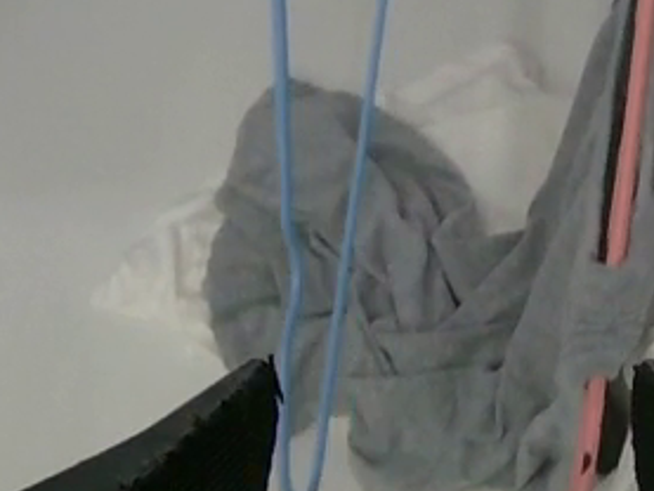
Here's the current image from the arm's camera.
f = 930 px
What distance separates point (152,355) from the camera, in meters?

About 0.646 m

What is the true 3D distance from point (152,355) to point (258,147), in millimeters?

About 166 mm

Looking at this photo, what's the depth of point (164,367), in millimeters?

About 639 mm

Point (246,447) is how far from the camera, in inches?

About 5.3 in

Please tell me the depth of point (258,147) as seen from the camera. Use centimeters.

About 69.1 cm

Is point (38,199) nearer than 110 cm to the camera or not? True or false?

True

